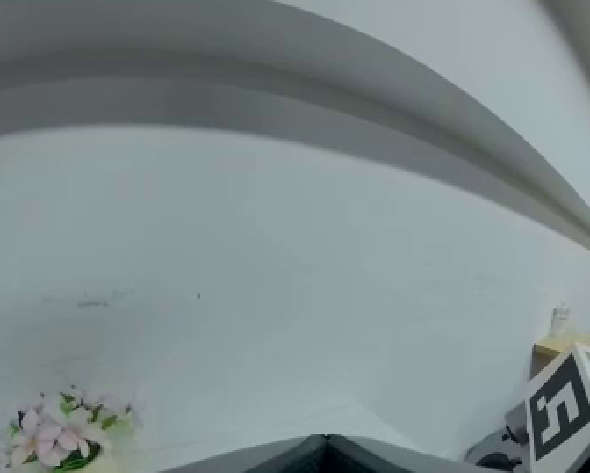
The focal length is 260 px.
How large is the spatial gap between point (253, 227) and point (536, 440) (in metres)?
0.471

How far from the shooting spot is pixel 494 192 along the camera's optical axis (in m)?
0.768

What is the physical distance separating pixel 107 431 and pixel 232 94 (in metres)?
0.592

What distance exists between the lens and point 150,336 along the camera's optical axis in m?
0.404

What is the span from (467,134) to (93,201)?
863mm

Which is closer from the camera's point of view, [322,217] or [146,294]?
[146,294]

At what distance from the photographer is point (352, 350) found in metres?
0.536

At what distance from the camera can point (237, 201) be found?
1.569 feet

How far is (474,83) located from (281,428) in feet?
2.842

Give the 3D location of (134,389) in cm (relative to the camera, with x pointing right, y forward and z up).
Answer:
(-29.1, 37.9, -24.7)

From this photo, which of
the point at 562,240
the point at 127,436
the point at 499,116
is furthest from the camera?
the point at 562,240

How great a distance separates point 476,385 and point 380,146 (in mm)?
858

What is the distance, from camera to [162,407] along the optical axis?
0.391 m

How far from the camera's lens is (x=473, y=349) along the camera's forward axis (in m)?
0.697

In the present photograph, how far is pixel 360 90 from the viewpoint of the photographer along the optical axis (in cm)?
56.8

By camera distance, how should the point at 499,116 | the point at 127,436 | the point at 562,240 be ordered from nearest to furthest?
the point at 127,436 < the point at 499,116 < the point at 562,240

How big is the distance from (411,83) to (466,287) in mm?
568

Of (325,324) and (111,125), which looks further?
(325,324)

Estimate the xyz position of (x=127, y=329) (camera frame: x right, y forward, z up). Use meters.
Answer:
(-0.284, 0.392, -0.139)

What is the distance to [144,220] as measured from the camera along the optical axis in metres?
0.421

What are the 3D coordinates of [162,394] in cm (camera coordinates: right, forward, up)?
(-24.7, 39.6, -26.6)

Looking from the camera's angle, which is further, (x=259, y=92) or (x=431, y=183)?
(x=431, y=183)

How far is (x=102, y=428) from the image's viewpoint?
274 mm
